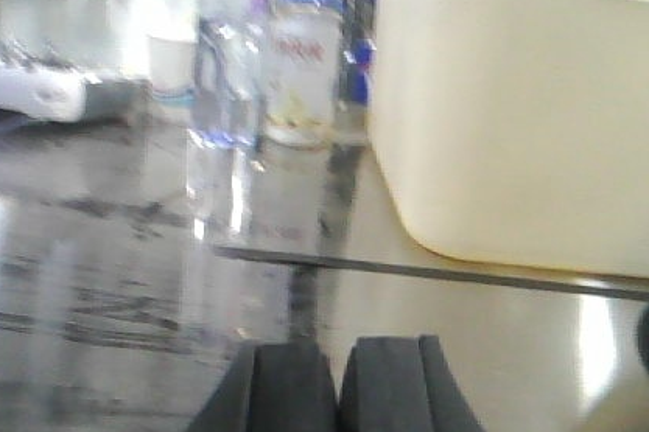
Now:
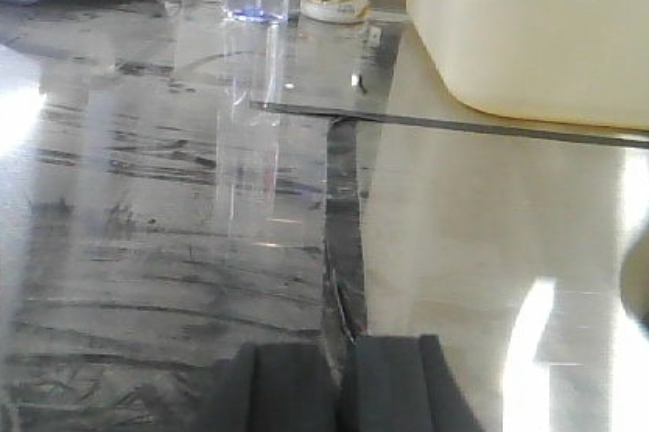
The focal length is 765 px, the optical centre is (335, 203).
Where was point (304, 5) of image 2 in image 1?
[270, 129]
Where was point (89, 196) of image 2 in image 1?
[48, 371]
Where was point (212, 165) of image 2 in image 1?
[174, 328]
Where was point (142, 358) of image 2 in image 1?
out of view
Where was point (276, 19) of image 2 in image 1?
[242, 145]
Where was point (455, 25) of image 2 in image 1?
[413, 171]
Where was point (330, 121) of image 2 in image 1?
[292, 270]
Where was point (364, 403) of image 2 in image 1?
on the gripper
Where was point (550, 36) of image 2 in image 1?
[502, 188]
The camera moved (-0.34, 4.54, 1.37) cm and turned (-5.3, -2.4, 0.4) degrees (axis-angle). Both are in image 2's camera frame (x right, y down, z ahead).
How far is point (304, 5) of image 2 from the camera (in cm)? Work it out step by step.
In image 1: (270, 129)
Lens distortion: small
Corrected for the turn = (270, 129) rotated by (5.3, 2.4, -0.4) degrees = (301, 57)
Shift in y = 57 - 5 = 52 px
Pixels from centre = 57 - 203 = -146 px
Depth = (focal length * move down - pixels from centre * move ahead) / shift = (765 * 4.54 - (-146) * 1.37) / 52 = (3473.1 - (-200.02)) / 52 = 3673.12 / 52 = 70.6 cm
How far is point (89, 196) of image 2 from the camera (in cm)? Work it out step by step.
In image 1: (48, 371)
Lens distortion: small
Corrected for the turn = (48, 371) rotated by (5.3, 2.4, -0.4) degrees = (89, 298)
Shift in y = 298 - 196 = 102 px
Pixels from centre = 298 - 203 = 95 px
Depth = (focal length * move down - pixels from centre * move ahead) / shift = (765 * 4.54 - 95 * 1.37) / 102 = (3473.1 - 130.15) / 102 = 3342.95 / 102 = 32.8 cm
